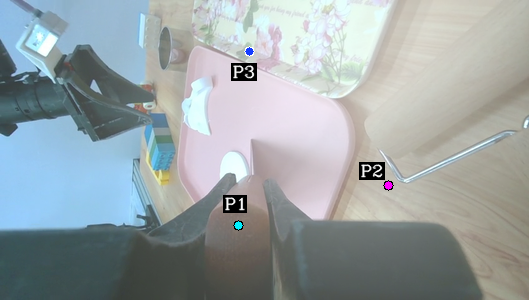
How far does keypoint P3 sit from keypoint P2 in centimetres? 19.2
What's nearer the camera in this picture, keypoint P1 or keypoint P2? keypoint P1
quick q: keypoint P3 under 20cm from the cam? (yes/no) No
